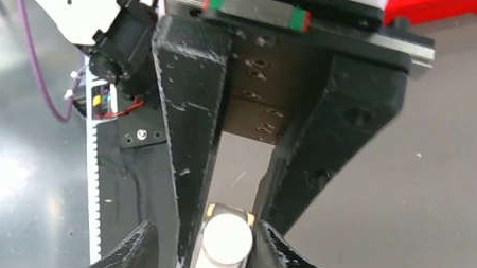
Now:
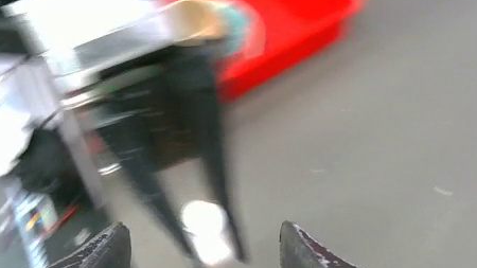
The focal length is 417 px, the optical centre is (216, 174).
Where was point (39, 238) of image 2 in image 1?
[100, 120]
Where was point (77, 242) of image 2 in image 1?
[137, 137]
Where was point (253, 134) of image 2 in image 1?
hidden
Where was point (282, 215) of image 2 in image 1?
[360, 190]
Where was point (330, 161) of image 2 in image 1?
[439, 150]
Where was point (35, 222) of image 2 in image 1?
[100, 101]
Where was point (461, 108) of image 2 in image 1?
out of view
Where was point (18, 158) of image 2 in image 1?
[102, 32]
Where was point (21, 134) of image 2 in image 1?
[112, 5]
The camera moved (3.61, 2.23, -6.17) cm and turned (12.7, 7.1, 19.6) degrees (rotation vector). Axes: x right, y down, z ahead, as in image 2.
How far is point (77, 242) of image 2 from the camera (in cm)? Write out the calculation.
In image 1: (137, 137)
Lens distortion: small
Corrected for the turn = (137, 137) rotated by (-12.7, -7.1, -19.6) degrees = (89, 268)
Parallax in y = 268 - 242 = 26 px
Pixels from centre = 268 - 174 = 94 px
Depth = (focal length * move down - pixels from centre * move ahead) / parallax = (417 * 2.23 - 94 * (-6.17)) / 26 = (929.91 - (-579.98)) / 26 = 1509.89 / 26 = 58.1 cm
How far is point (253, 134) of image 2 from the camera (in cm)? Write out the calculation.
In image 1: hidden, so can't triangulate
Estimated depth: about 61.3 cm
